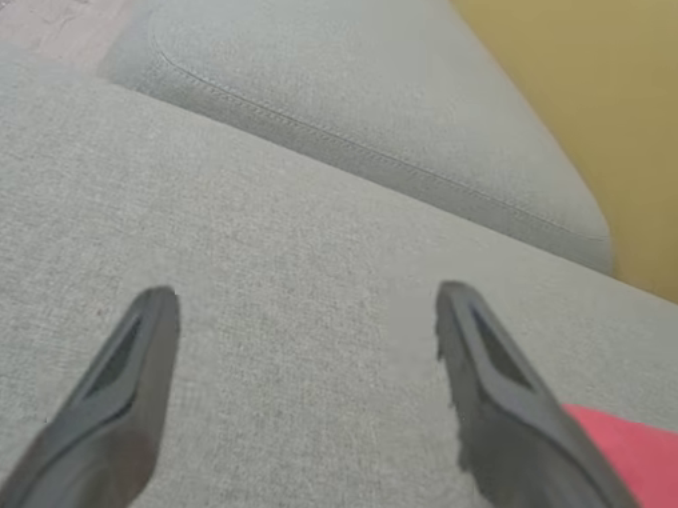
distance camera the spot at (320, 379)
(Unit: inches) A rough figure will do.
10 inches
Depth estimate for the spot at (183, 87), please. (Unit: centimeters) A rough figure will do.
55 centimeters
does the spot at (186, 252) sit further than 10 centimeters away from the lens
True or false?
true
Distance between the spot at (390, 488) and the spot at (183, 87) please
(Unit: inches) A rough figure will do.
16 inches
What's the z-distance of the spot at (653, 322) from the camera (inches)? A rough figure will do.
18 inches
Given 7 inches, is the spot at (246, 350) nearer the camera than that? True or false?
false
